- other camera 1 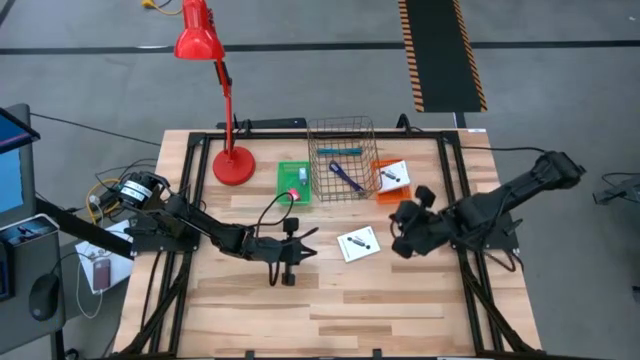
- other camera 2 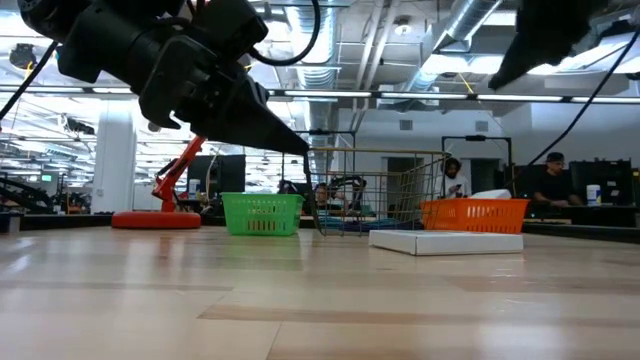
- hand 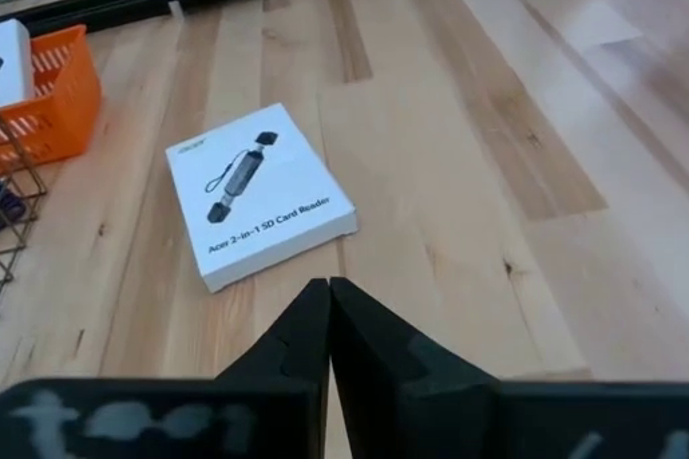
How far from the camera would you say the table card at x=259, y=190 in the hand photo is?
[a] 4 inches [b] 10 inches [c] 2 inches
[b]
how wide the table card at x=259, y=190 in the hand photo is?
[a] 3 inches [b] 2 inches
[a]
